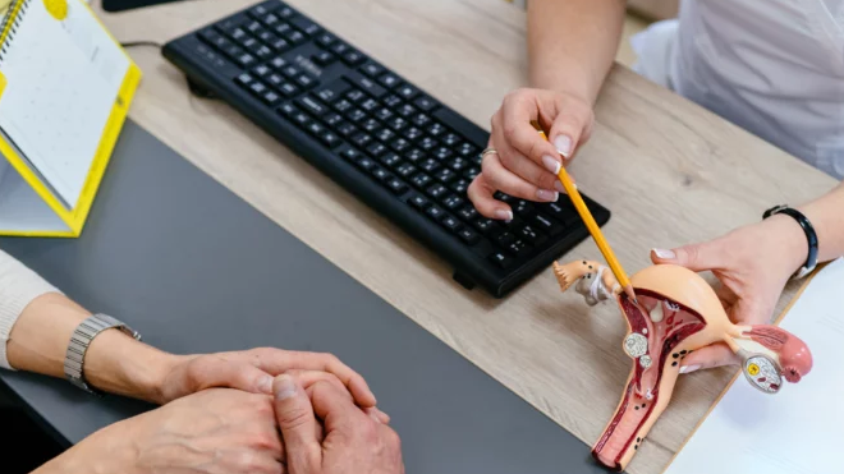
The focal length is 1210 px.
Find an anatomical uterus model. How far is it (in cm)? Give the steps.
Position in the image: (670, 339)
Edge pixels: (563, 289), (808, 357)
Size in pixels = sqrt((808 - 563)^2 + (357 - 289)^2) = 254 px
True size ≈ 18.8 cm
Distance = focal length * true size / size in pixels = 1210 * 18.8 / 254 = 89.6 cm
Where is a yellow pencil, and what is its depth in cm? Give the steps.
Position in the image: (593, 228)
Edge pixels: (539, 130), (636, 302)
Size in pixels = sqrt((636 - 539)^2 + (302 - 130)^2) = 197 px
True size ≈ 15.5 cm
Distance = focal length * true size / size in pixels = 1210 * 15.5 / 197 = 95.2 cm
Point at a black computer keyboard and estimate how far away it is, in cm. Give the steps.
Position in the image: (372, 139)
Edge pixels: (207, 26), (550, 262)
Size in pixels = sqrt((550 - 207)^2 + (262 - 26)^2) = 416 px
True size ≈ 36.5 cm
Distance = focal length * true size / size in pixels = 1210 * 36.5 / 416 = 106.2 cm
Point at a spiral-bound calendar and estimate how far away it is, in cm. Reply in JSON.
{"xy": [44, 111], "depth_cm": 100.3}
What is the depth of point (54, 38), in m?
1.037
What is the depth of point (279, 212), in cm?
103.8
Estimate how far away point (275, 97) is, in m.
1.089
